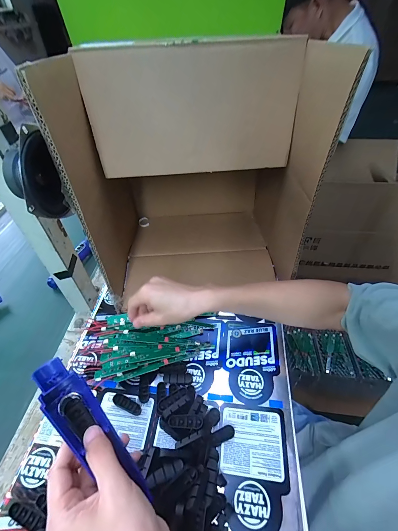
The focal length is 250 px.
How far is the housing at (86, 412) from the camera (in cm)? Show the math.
Edges: (59, 359), (148, 500)
Real size ≈ 16.3 cm
Size in the image = √((148 − 59)² + (500 − 359)²) = 167 px
Depth = focal length × real size ÷ size in the image = 250 × 16.3 ÷ 167 = 24.4 cm
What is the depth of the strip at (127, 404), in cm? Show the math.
Edges: (112, 397), (141, 411)
Real size ≈ 5.0 cm
Size in the image = √((141 − 112)² + (411 − 397)²) = 32 px
Depth = focal length × real size ÷ size in the image = 250 × 5.0 ÷ 32 = 39.1 cm
